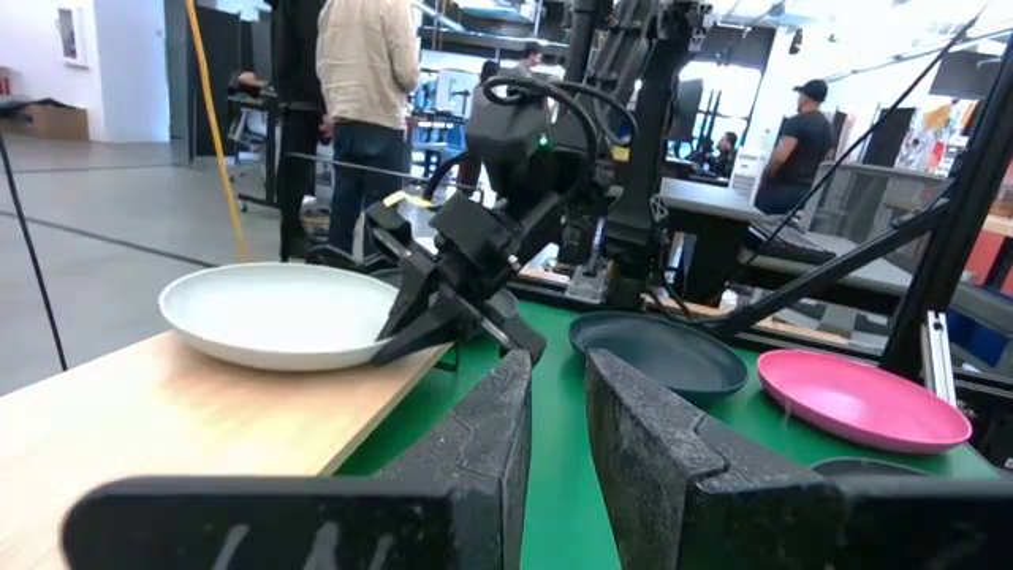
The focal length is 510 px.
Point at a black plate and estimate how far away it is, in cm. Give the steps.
Position in the image: (667, 349)
Endpoints: (582, 317), (741, 387)
Span in pixels = √((741 - 582)² + (387 - 317)²) = 174 px
Real span ≈ 19.5 cm
Depth = focal length × real span / span in pixels = 510 × 19.5 / 174 = 57.2 cm
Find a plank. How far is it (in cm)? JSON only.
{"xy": [155, 410], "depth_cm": 33.2}
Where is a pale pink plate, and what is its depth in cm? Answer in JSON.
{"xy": [860, 402], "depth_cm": 58.0}
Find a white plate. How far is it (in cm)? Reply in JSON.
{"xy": [273, 315], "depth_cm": 46.5}
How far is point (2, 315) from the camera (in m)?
2.126
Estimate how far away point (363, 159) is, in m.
2.517
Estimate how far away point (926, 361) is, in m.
0.617
